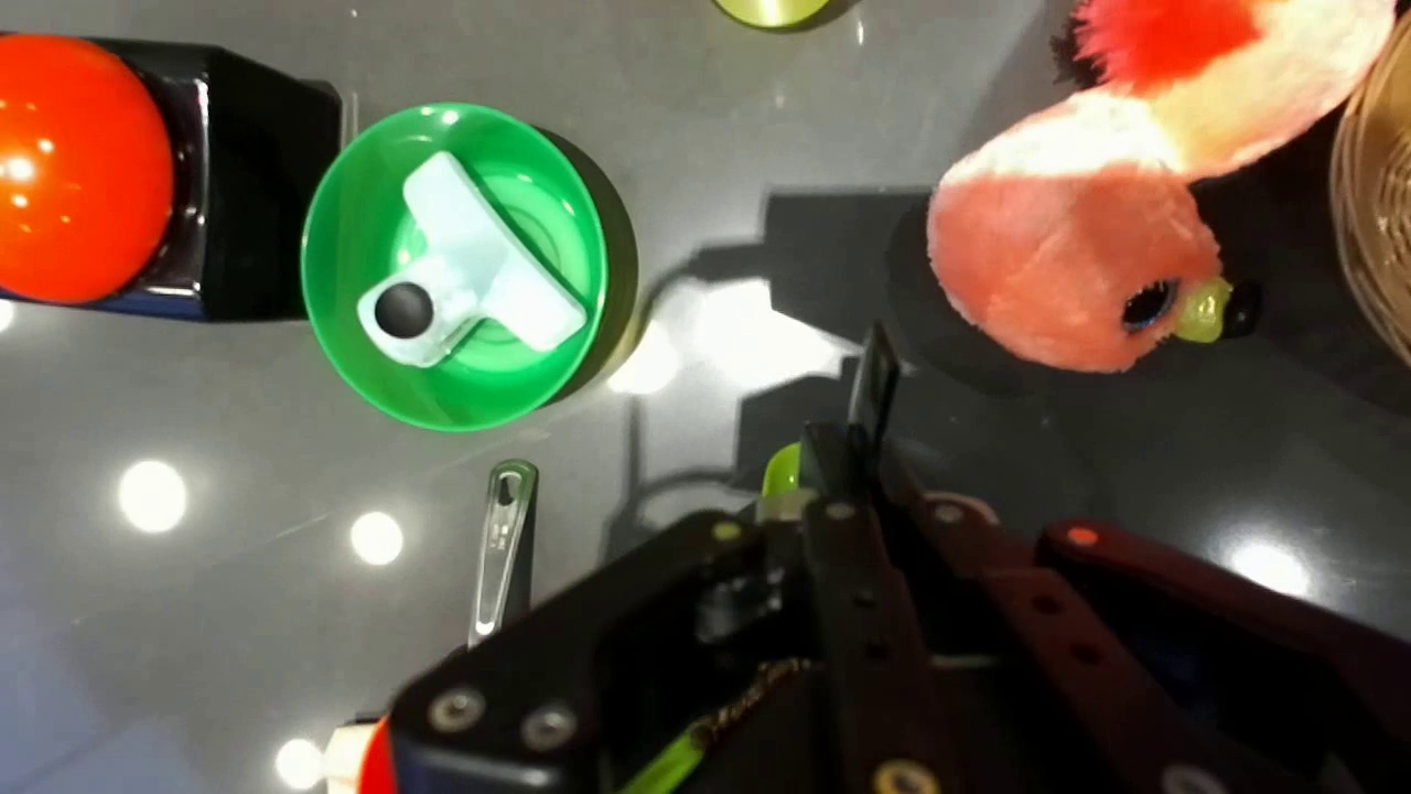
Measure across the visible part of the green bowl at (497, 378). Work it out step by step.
True size ≈ 12.2 cm
Edges: (455, 104), (455, 431)
Size in pixels = 431 - 104 = 327 px
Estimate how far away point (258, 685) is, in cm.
39.4
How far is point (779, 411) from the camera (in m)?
0.338
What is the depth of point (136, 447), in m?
0.388
